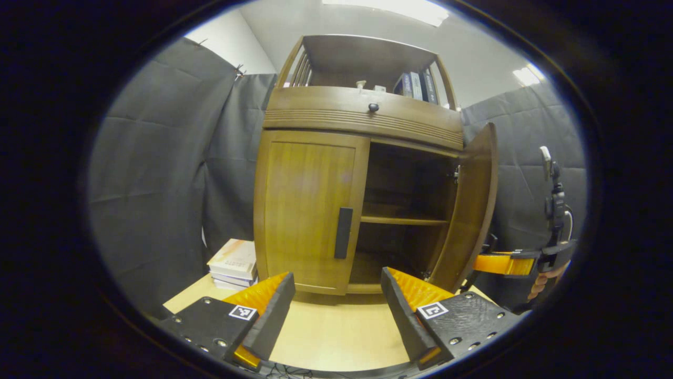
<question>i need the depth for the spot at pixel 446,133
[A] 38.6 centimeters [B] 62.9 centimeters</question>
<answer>A</answer>
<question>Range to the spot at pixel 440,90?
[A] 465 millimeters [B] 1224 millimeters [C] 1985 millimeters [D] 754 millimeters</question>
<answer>A</answer>
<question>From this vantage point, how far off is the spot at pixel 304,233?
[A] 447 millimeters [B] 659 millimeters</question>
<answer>A</answer>
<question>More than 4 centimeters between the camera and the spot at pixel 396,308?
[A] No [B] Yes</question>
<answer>B</answer>
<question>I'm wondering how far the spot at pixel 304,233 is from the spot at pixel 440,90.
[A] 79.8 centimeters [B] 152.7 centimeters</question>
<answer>A</answer>
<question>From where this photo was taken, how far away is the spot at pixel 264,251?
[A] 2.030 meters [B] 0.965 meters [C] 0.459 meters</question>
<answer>C</answer>
